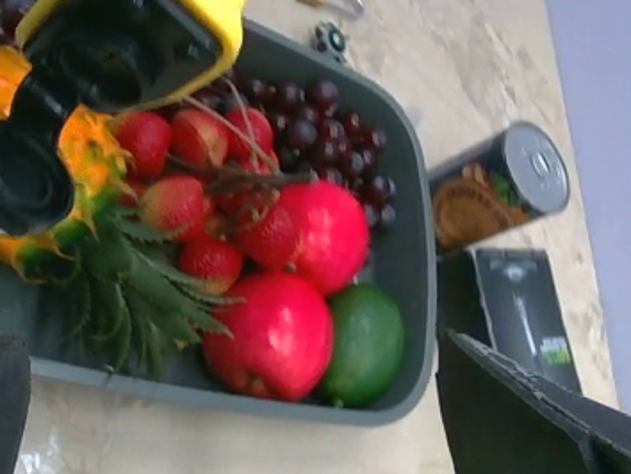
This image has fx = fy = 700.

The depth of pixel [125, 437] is 39.5 centimetres.
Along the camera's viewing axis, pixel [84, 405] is 38.6 centimetres out.
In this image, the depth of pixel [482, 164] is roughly 53.8 centimetres.
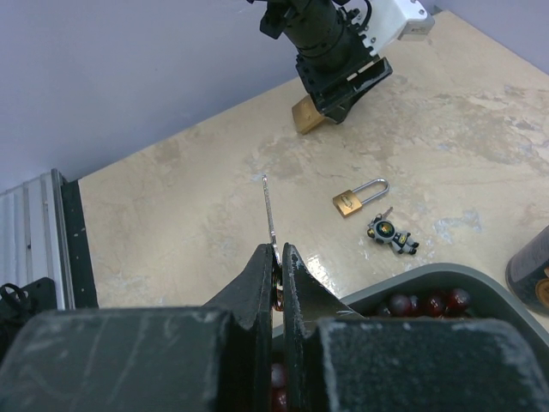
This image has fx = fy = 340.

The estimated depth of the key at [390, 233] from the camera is 38.6 centimetres.
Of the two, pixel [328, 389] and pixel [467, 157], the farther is pixel [467, 157].
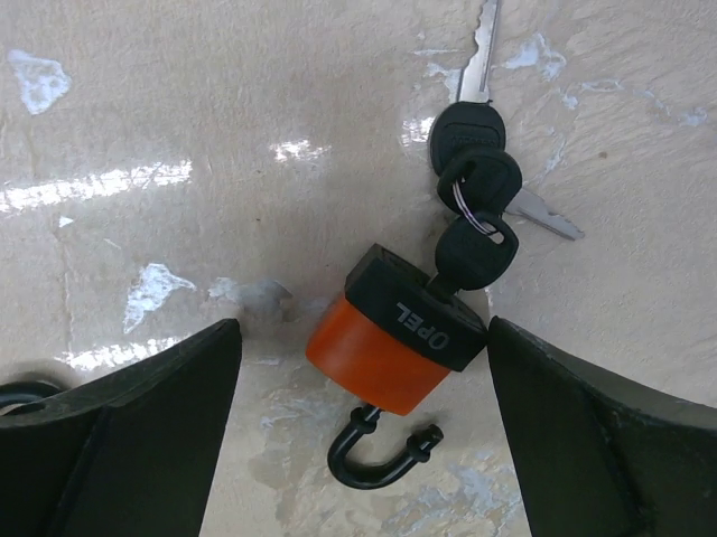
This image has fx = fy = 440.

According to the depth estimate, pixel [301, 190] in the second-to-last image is 45.6 centimetres from the camera.
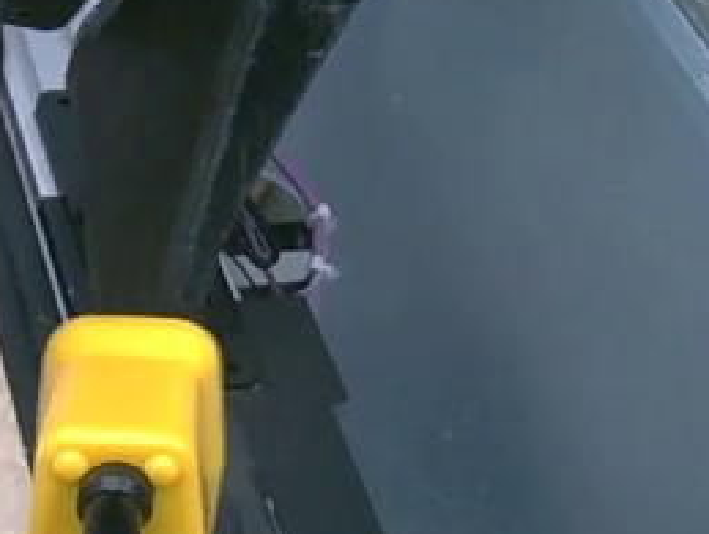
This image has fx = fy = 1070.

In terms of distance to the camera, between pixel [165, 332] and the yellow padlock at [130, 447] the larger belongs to pixel [165, 332].
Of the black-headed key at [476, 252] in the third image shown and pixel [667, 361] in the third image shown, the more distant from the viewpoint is pixel [667, 361] in the third image shown.
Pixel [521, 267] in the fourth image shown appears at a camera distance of 64.7 centimetres.
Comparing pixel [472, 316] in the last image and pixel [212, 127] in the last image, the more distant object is pixel [472, 316] in the last image.
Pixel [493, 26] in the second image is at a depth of 53.3 centimetres.
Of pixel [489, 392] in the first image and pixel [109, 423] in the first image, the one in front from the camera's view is pixel [489, 392] in the first image.
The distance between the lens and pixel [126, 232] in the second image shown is 47.1 centimetres.
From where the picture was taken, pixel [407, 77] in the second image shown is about 52.9 centimetres away.
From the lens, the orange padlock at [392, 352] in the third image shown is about 13.3 centimetres away.
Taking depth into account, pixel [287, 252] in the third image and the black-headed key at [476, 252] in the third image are 6.1 centimetres apart.
